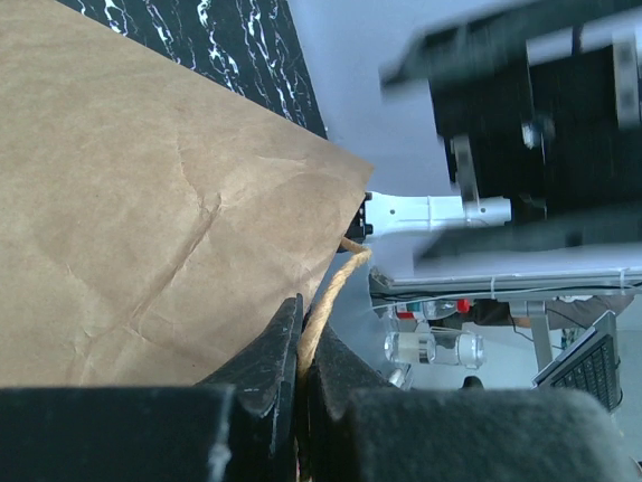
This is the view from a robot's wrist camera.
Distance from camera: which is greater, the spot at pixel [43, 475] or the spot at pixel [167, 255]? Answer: The spot at pixel [167, 255]
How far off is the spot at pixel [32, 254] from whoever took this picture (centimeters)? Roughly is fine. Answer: Approximately 13 centimetres
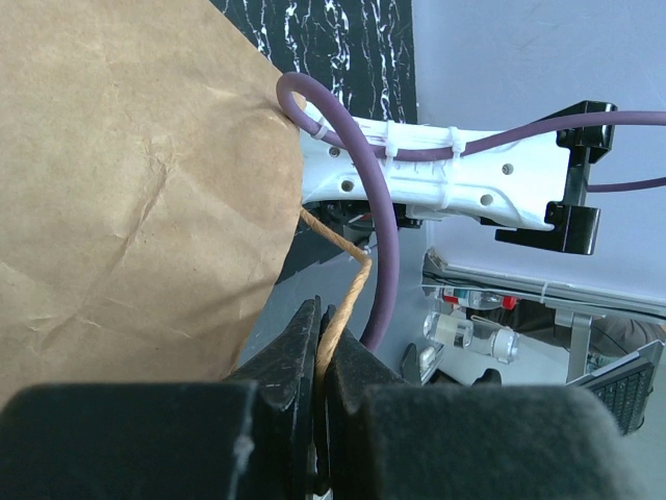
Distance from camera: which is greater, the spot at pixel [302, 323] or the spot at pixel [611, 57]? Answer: The spot at pixel [611, 57]
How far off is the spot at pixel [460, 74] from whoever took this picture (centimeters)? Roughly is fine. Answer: Approximately 76 centimetres
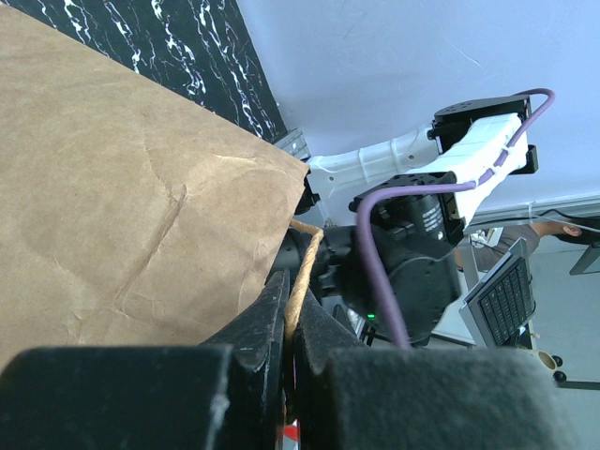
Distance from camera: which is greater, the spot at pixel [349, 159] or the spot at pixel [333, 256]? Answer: The spot at pixel [349, 159]
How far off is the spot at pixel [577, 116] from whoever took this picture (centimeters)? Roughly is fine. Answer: Approximately 65 centimetres
